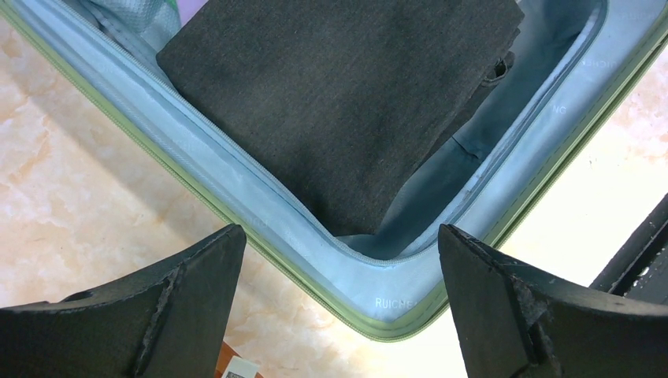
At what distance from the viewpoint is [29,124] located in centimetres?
32.7

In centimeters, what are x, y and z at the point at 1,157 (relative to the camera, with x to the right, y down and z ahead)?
(-32.4, -3.1, 32.3)

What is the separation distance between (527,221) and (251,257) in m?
0.31

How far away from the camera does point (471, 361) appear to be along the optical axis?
11.2 centimetres

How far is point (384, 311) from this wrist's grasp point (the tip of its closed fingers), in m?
0.13

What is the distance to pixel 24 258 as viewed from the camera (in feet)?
1.05

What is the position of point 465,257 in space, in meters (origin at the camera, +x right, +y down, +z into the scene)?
(0.043, 0.023, 0.117)

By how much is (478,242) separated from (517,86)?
0.34m

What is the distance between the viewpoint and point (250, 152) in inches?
10.81

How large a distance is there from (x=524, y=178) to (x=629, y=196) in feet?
0.77

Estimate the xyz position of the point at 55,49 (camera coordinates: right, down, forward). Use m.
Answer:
(-0.199, -0.098, 0.236)

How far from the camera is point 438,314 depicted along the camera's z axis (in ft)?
0.78

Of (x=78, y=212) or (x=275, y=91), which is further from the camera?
(x=78, y=212)

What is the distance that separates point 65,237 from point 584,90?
1.621 feet

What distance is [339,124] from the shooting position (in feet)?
0.90

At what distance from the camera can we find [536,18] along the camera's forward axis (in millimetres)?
390

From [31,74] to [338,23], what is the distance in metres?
0.31

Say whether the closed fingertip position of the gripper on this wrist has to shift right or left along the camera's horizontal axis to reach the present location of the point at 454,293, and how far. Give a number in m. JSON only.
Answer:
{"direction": "right", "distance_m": 0.043}

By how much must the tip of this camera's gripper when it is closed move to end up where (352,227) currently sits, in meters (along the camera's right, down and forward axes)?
(0.010, 0.012, 0.128)

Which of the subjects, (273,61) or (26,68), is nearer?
(273,61)

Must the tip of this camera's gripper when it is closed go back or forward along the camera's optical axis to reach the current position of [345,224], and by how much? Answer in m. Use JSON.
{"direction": "forward", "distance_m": 0.127}

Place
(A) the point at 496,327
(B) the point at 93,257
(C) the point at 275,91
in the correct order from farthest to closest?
(B) the point at 93,257, (C) the point at 275,91, (A) the point at 496,327

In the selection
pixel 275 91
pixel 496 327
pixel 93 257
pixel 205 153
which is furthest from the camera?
pixel 93 257

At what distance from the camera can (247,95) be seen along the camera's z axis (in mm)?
271

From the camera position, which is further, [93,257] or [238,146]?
[93,257]

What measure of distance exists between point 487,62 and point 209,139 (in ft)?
0.71

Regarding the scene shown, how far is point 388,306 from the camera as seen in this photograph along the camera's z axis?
0.825 ft
